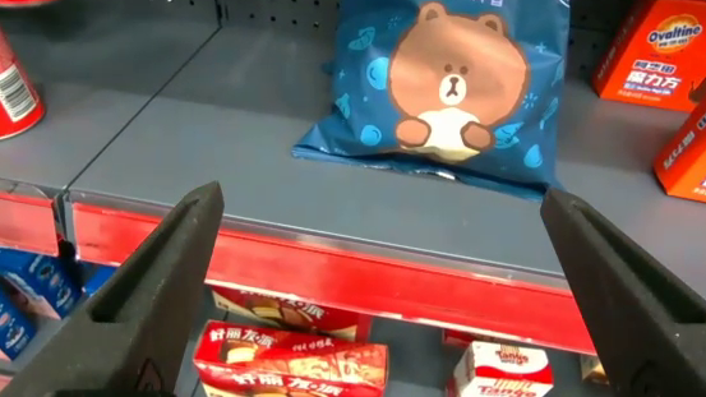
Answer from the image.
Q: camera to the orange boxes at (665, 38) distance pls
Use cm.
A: Approx. 37.8 centimeters.
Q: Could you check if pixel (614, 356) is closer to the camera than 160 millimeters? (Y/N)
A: Y.
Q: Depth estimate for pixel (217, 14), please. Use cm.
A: Approx. 48.6 centimeters.
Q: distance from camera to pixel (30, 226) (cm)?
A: Approx. 28.3 centimeters.
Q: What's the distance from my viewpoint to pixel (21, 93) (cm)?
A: Approx. 31.1 centimeters.
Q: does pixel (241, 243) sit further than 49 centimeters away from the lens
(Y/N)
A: N.
